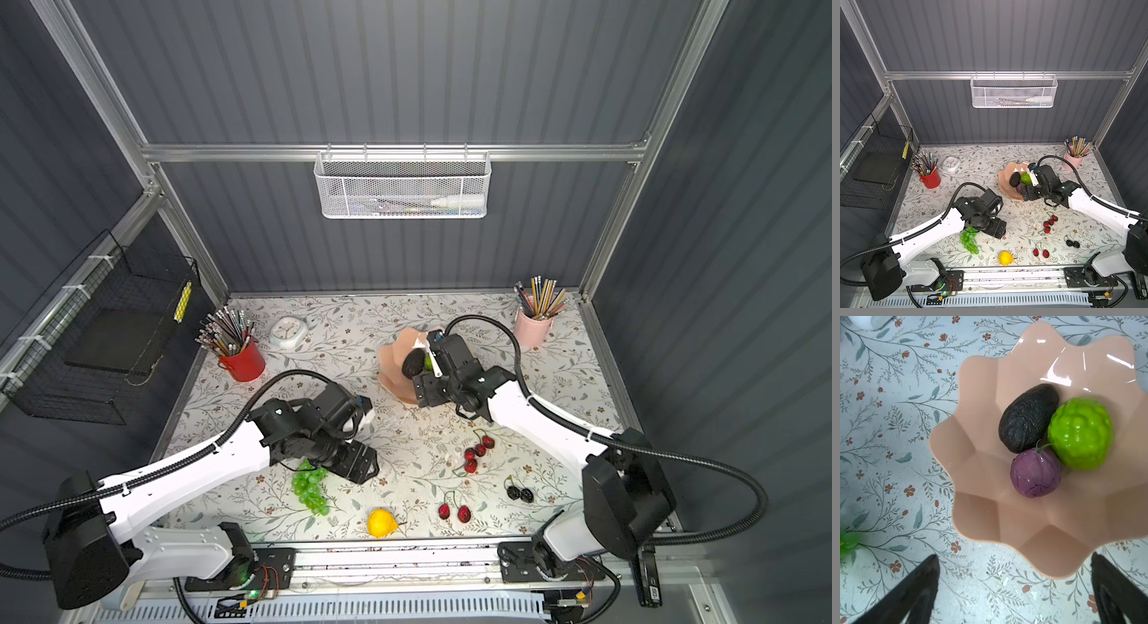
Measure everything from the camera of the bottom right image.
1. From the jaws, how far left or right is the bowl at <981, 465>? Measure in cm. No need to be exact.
4 centimetres left
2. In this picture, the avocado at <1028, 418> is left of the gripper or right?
right
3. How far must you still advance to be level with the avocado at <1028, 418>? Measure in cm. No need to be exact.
13 centimetres
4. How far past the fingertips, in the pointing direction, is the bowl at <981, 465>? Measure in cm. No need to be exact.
14 centimetres
